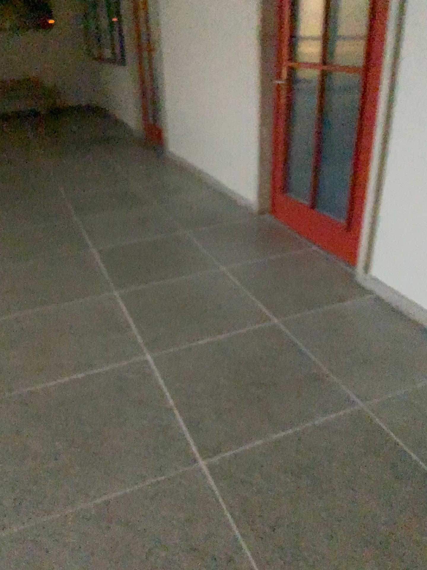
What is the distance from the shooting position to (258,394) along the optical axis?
1.99 metres

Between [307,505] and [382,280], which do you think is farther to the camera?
[382,280]

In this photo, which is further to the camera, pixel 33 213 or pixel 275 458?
pixel 33 213

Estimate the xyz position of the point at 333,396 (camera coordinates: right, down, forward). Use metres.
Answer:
(0.49, 0.48, 1.96)

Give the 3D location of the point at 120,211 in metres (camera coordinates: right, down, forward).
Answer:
(-0.77, -0.56, 4.01)

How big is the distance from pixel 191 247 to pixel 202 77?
1.92 meters

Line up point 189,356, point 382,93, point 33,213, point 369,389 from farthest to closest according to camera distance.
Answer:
point 33,213
point 382,93
point 189,356
point 369,389

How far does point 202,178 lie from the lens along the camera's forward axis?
15.7 feet

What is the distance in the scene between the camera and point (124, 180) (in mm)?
4789

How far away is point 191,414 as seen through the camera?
1.90m

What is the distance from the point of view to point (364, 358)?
218 cm

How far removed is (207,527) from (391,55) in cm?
219

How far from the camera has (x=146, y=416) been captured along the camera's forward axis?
6.21 ft

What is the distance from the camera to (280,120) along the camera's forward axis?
3.45 metres

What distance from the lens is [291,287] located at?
2777 millimetres

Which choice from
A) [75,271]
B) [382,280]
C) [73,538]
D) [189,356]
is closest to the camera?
[73,538]

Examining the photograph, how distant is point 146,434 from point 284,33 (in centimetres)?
268

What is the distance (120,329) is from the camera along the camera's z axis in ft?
8.02

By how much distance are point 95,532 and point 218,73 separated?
3.63 m

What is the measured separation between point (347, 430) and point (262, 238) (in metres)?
1.87

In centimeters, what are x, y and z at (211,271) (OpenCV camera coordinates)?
(-1, -4, 299)

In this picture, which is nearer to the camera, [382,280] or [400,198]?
[400,198]

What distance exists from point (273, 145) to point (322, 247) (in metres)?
0.90
